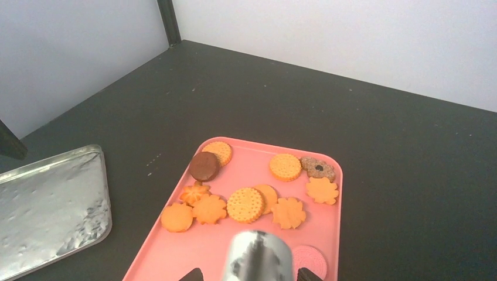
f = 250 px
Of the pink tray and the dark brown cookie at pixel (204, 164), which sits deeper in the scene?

The dark brown cookie.

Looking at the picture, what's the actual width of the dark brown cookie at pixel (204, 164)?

About 4.4 centimetres.

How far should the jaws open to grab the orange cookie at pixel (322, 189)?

About 4.0 centimetres.

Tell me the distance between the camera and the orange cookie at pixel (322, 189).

About 33.6 centimetres.

